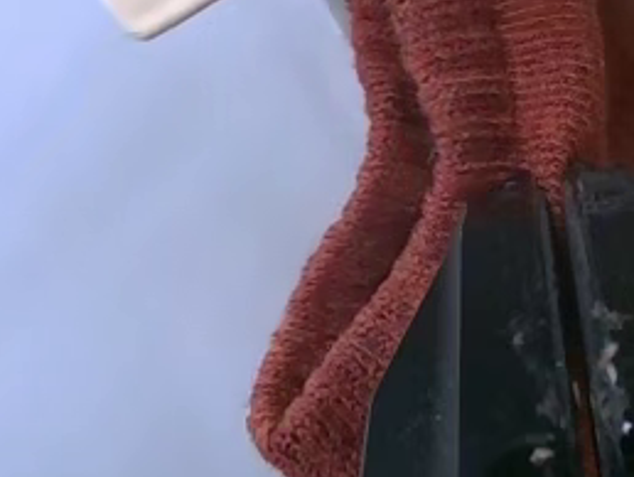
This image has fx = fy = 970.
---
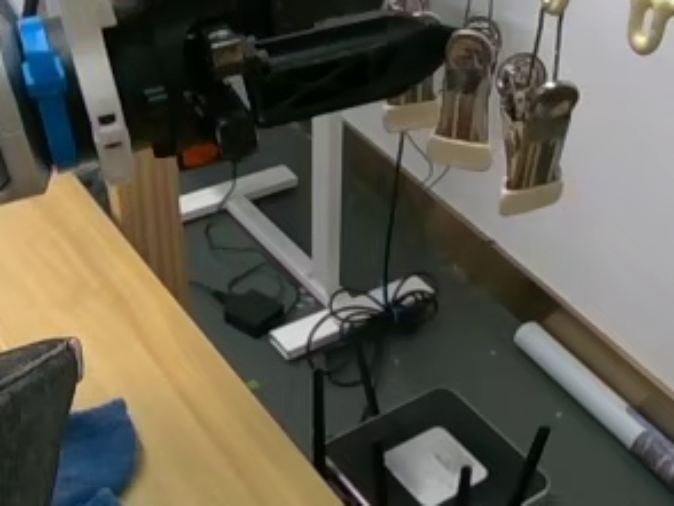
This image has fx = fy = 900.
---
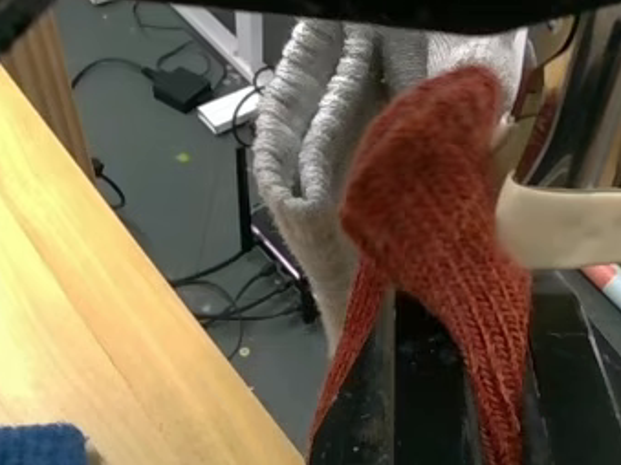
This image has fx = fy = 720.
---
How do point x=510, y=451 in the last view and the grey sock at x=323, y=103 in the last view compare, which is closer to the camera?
That would be point x=510, y=451 in the last view.
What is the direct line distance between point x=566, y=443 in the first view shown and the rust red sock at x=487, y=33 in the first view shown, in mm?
Roughly 63mm in a straight line.
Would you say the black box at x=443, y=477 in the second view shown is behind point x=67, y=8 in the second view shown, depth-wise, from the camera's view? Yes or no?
yes
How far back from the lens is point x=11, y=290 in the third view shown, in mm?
The camera is 293mm from point x=11, y=290 in the third view shown.
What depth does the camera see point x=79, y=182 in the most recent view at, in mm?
I'd say 328mm.
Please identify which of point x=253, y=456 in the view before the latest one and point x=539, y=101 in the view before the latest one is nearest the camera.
Point x=539, y=101 in the view before the latest one sits closer.
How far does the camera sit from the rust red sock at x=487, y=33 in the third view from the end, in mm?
Somewhere near 114mm.
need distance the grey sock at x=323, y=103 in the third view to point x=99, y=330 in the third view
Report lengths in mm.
They're about 204mm apart.
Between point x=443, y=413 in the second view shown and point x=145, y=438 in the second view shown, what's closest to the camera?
Point x=145, y=438 in the second view shown is in front.
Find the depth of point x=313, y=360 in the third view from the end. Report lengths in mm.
It's roughly 118mm from the lens.
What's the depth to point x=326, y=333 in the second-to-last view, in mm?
I'd say 1374mm.
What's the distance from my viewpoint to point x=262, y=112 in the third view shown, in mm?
110mm.
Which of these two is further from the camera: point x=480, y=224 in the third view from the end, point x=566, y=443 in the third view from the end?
The farther one is point x=480, y=224 in the third view from the end.
